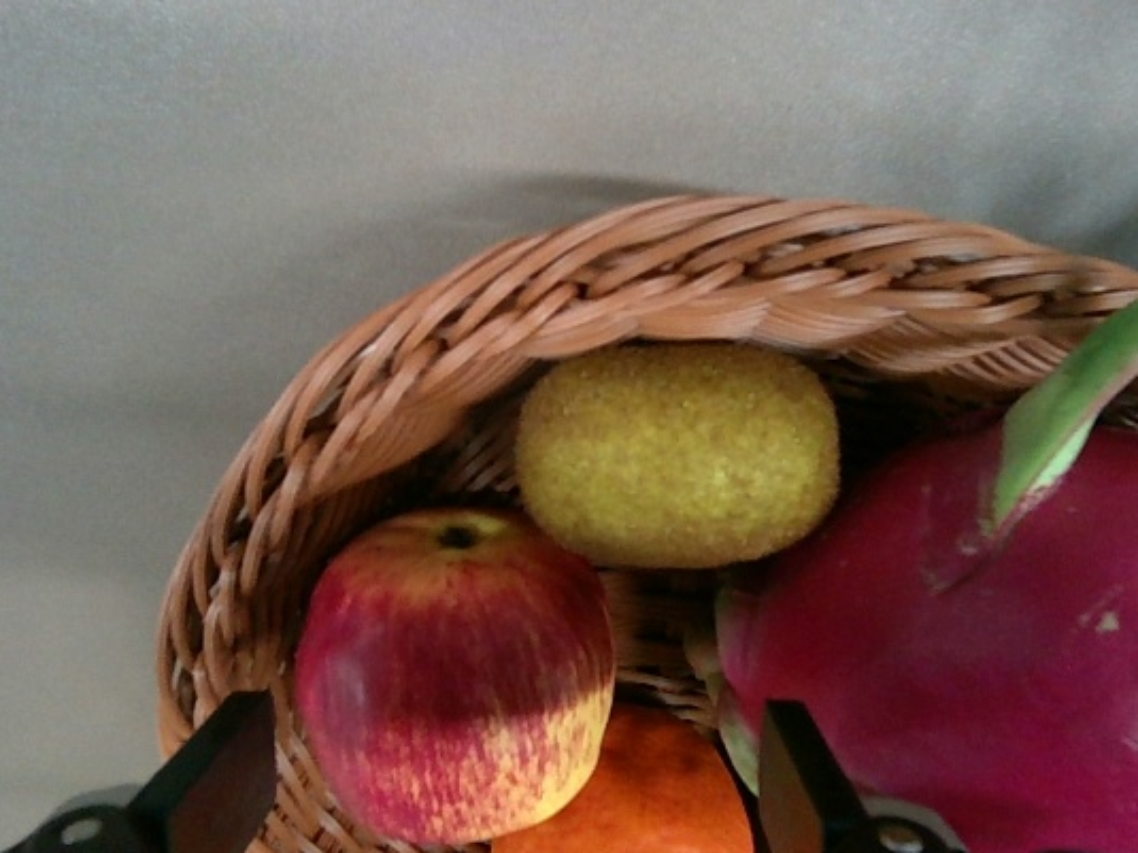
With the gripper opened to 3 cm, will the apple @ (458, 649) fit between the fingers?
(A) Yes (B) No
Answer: (B) No
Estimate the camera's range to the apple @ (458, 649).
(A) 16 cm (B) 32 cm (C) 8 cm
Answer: (A) 16 cm
